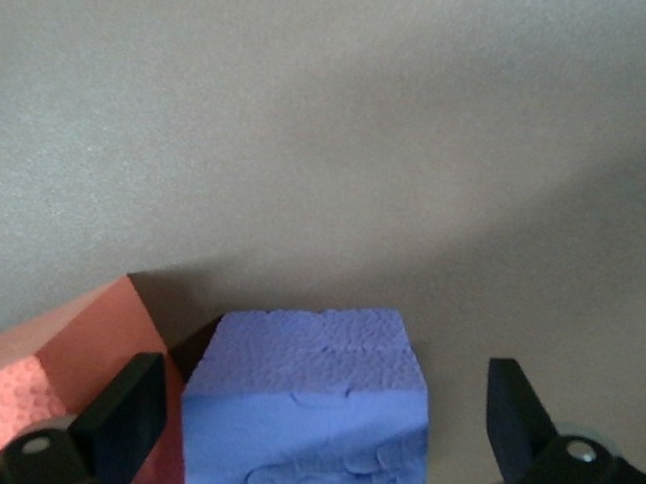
> If the gripper needs to retreat from the pink block near column 40, row 370, does it go left or right from the camera's viewpoint?
right
> Which way does the purple block near column 305, row 402 slide in the picture if it's pulled away from the pink block near column 40, row 370, left or right?
right
